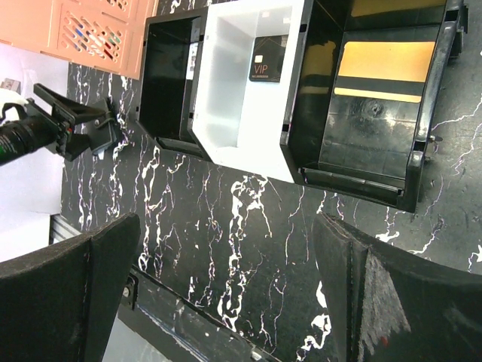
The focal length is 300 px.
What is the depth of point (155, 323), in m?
0.538
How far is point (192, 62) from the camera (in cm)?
45.0
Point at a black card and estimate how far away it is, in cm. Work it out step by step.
Position in the image: (269, 48)
Opposite edges: (264, 80), (271, 36)
Size in the image = √((271 − 264)² + (80 − 36)²) = 45 px
True size ≈ 5.3 cm
Distance from the camera = focal length × true size ÷ size in the image = 300 × 5.3 ÷ 45 = 35.3 cm
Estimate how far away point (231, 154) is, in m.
0.358
